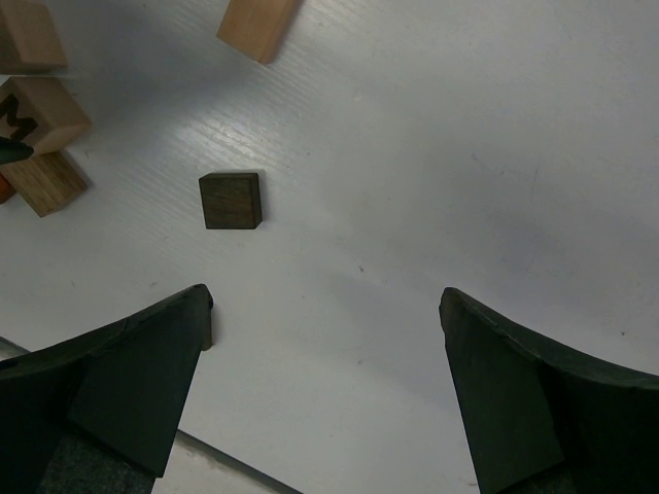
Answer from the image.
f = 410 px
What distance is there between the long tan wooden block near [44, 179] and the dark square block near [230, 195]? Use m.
0.110 m.
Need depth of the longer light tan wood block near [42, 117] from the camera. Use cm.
20.3 cm.
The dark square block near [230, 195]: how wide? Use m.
0.032 m.
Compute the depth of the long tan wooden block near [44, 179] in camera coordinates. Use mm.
231 mm.
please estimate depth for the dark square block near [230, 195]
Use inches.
8.8 in.
